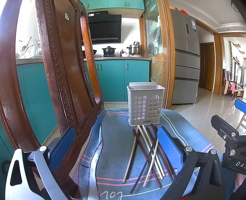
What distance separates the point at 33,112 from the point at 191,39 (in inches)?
94.27

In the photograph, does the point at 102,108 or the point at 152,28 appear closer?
the point at 102,108

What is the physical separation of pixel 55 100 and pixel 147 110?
294 millimetres

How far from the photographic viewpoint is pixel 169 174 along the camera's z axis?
179 millimetres

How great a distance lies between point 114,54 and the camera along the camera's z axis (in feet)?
5.588

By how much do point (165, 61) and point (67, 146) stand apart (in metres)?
1.244

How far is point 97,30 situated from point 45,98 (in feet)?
5.019

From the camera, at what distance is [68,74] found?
0.202m

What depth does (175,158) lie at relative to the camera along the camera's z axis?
0.066m

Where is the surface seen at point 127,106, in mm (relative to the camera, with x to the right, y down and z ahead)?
(66, 102, 1609)

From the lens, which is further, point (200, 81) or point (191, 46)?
point (200, 81)

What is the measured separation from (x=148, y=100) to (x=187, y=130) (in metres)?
0.202

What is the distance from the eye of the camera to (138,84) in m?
0.398

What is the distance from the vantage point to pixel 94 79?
39.7 cm

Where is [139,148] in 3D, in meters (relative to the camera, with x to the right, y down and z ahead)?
(0.051, 0.148, 0.282)

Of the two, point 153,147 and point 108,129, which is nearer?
point 153,147

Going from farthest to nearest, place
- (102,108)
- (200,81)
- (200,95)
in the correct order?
1. (200,81)
2. (200,95)
3. (102,108)

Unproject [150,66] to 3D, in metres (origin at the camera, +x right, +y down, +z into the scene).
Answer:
(0.460, -0.555, 1.578)

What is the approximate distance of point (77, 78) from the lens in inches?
9.86

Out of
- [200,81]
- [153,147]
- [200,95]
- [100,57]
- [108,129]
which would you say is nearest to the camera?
[153,147]

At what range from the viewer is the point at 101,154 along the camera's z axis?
0.829 ft

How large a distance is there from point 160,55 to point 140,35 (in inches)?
37.54

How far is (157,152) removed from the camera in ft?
0.846
